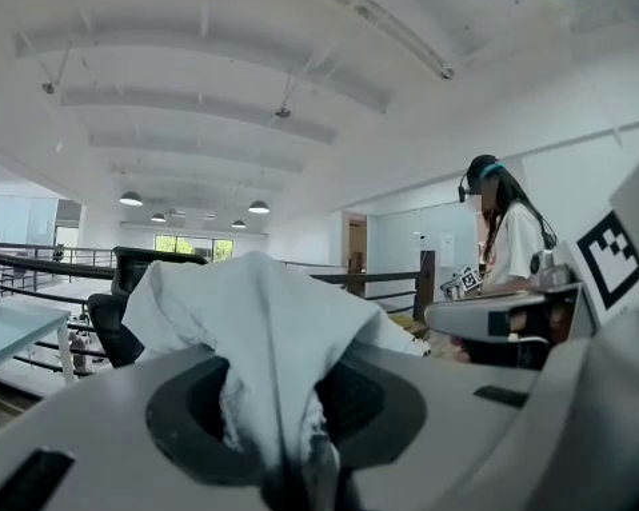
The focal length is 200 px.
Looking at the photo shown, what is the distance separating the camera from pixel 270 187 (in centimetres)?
583.2

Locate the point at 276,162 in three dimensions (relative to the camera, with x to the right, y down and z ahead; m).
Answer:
(-1.009, -2.318, 4.578)

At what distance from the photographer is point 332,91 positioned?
257.0 centimetres

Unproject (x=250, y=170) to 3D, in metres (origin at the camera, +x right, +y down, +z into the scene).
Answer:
(-1.837, -2.321, 4.923)

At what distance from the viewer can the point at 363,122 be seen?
333.4 centimetres

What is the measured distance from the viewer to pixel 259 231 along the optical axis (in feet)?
22.470

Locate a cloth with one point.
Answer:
(186, 306)

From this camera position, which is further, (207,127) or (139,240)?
(139,240)

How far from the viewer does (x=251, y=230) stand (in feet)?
22.159

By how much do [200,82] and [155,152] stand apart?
2.570 m

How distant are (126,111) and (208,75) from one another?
6.740ft

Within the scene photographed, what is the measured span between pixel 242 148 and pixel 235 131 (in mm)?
644

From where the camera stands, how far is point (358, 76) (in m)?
2.294

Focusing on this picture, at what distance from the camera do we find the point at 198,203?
19.249 feet

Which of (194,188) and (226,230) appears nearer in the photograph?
(194,188)

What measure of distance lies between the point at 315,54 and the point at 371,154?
189.2 cm

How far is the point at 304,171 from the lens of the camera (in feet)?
16.327

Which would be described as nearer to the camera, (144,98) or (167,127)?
(144,98)
